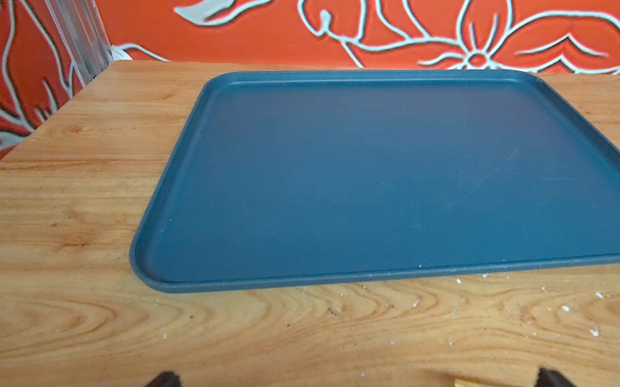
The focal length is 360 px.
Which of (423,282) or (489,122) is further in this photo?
(489,122)

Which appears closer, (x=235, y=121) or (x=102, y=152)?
(x=102, y=152)

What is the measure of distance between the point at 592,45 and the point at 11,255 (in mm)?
641

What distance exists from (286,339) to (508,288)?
13.8 cm

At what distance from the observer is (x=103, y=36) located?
0.496 m

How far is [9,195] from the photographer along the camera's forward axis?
0.994 ft

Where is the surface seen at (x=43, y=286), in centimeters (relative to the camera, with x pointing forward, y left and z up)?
(24.1, 15.7, -5.2)

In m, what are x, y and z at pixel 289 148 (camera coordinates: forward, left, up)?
(0.333, 0.016, 0.039)

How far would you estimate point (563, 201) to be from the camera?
0.859 ft

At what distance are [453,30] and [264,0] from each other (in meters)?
0.245

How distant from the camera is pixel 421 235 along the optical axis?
0.248m

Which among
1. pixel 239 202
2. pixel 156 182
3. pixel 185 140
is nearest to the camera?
pixel 239 202

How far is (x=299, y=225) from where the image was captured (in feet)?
0.864

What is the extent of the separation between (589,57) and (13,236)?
2.111ft

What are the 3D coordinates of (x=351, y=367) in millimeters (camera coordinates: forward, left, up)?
(189, -23, -85)

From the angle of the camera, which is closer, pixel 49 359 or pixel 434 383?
pixel 434 383

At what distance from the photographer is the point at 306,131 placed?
351 millimetres

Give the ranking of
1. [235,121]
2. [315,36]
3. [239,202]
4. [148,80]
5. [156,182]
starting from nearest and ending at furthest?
[239,202]
[156,182]
[235,121]
[148,80]
[315,36]

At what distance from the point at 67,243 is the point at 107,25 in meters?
0.338

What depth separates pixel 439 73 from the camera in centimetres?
42.1

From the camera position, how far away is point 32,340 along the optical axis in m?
0.215

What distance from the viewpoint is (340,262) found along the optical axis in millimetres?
237

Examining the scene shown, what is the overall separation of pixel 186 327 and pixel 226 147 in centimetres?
16.5
